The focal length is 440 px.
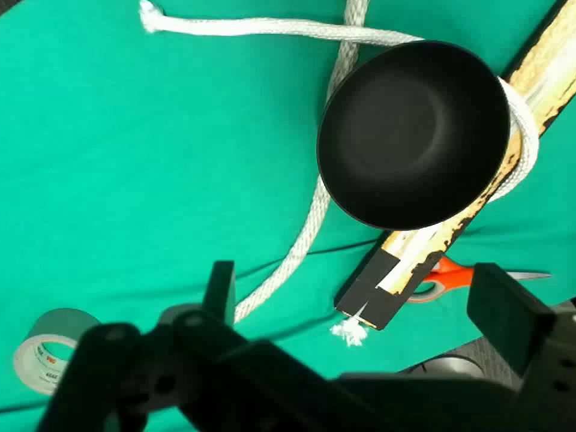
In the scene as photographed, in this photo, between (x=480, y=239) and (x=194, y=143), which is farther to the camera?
(x=480, y=239)

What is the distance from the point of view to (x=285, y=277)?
0.519 metres

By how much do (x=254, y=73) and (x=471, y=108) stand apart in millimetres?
207

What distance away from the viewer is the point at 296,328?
565 mm

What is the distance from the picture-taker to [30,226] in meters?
0.481

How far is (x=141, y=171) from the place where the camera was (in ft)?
1.521

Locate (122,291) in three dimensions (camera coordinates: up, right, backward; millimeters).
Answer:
(-92, -201, -528)

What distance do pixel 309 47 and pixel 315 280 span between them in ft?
0.870

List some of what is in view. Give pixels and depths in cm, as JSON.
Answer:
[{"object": "black bowl", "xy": [414, 135], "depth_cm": 45.2}]

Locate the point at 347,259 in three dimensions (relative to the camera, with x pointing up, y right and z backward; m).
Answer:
(-0.052, 0.070, -0.523)

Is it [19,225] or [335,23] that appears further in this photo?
[19,225]

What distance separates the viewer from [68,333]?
1.644ft

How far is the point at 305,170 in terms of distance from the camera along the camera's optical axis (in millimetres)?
476

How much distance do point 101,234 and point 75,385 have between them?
0.442 metres

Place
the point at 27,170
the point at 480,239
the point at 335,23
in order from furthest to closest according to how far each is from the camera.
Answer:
the point at 480,239 → the point at 27,170 → the point at 335,23

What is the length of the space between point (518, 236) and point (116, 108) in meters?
0.469

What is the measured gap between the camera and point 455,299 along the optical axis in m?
0.558

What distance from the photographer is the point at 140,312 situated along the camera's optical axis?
542 mm
